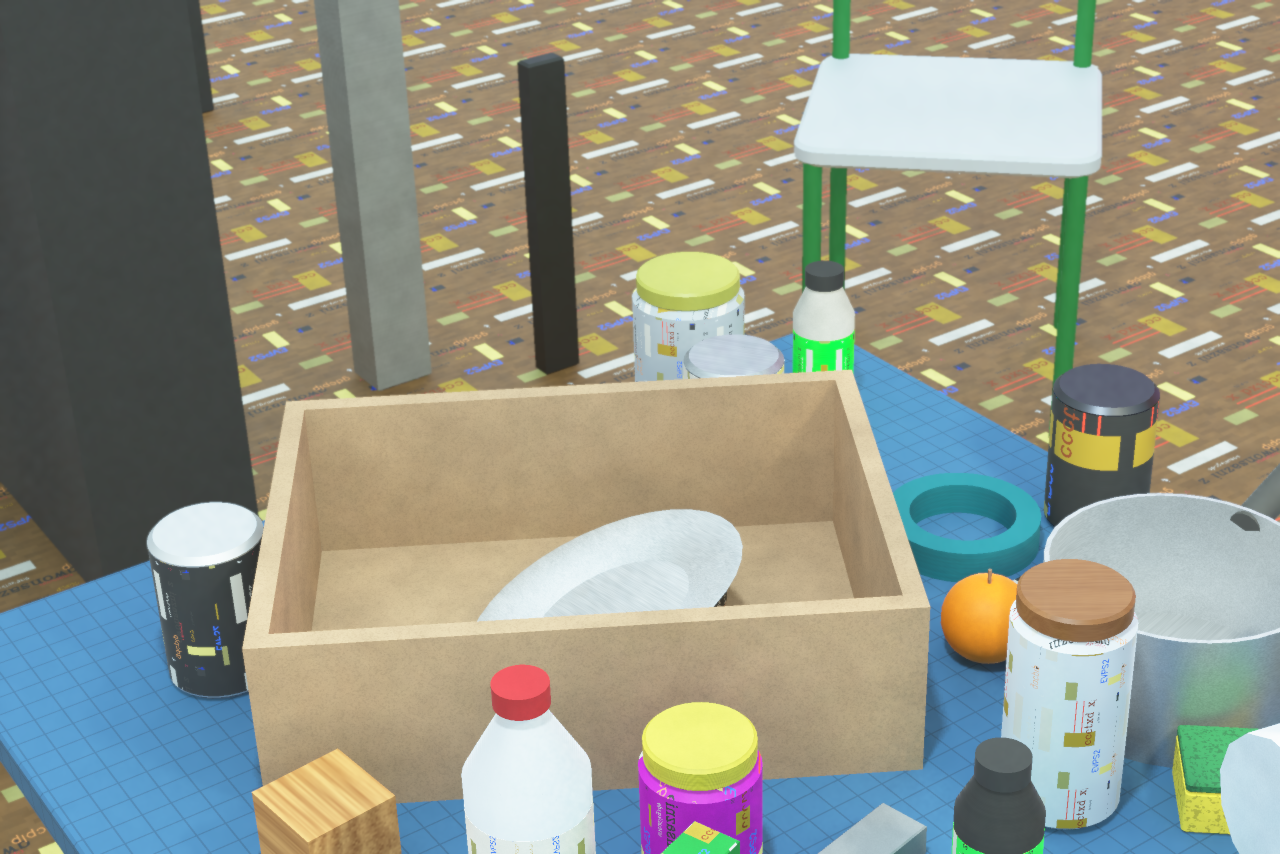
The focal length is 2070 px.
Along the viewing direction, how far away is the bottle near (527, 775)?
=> Approx. 1.05 metres
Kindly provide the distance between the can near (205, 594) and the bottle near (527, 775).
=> Approx. 0.35 metres
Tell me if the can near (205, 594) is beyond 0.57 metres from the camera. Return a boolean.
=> True
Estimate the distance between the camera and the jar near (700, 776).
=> Approx. 1.12 metres
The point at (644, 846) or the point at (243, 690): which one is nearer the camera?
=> The point at (644, 846)
